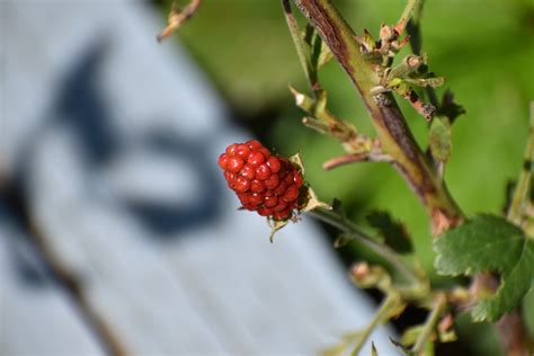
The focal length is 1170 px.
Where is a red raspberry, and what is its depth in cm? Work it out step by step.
Position in the image: (261, 179)
Opposite edges: (227, 149), (296, 207)
Span in pixels = sqrt((296 - 227)^2 + (207 - 149)^2) = 90 px
True span ≈ 1.6 cm
Distance = focal length * true span / span in pixels = 1170 * 1.6 / 90 = 20.8 cm
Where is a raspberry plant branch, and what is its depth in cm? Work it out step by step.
Position in the image: (381, 250)
Opposite edges: (319, 207), (426, 293)
Span in pixels = sqrt((426 - 319)^2 + (293 - 207)^2) = 137 px
True span ≈ 3.0 cm
Distance = focal length * true span / span in pixels = 1170 * 3.0 / 137 = 25.6 cm
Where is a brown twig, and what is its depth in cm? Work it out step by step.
Position in the image: (355, 159)
Opposite edges: (322, 163), (390, 157)
Span in pixels = sqrt((390 - 322)^2 + (163 - 157)^2) = 68 px
True span ≈ 1.3 cm
Distance = focal length * true span / span in pixels = 1170 * 1.3 / 68 = 22.4 cm
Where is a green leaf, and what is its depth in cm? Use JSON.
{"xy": [441, 139], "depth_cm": 22.0}
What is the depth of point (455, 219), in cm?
24.1
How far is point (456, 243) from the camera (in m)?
0.239
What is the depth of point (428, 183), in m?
0.231
